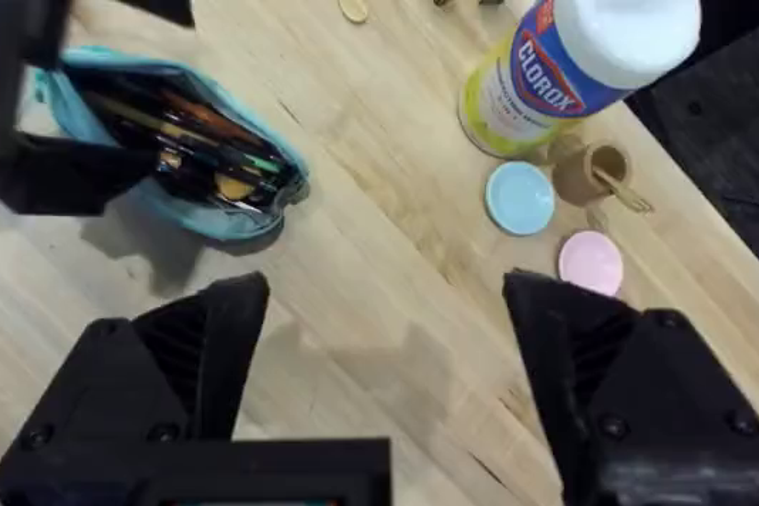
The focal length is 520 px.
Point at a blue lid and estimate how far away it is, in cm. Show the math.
Position in the image: (520, 198)
Endpoints: (520, 162), (520, 235)
Size in the image = 235 - 162 = 73 px
Real size: about 7.8 cm
Depth = focal length * real size / size in the image = 520 * 7.8 / 73 = 55.6 cm
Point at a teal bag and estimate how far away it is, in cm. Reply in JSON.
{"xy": [221, 222], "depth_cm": 42.4}
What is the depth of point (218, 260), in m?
0.482
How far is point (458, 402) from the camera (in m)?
0.522
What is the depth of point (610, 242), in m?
0.577
